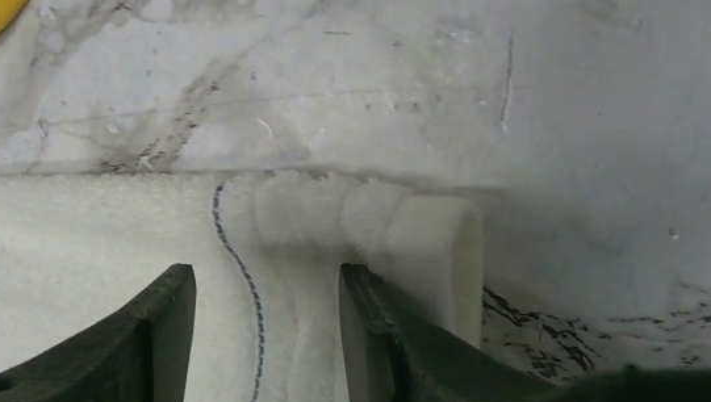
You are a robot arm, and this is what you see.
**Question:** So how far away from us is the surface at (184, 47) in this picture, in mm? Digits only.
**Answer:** 173

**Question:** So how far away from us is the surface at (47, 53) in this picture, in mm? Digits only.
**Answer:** 203

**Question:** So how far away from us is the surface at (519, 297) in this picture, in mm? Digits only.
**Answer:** 142

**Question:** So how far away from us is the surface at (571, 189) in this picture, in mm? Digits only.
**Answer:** 132

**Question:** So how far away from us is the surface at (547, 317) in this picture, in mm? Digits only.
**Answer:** 140

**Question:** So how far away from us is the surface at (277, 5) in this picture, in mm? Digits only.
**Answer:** 155

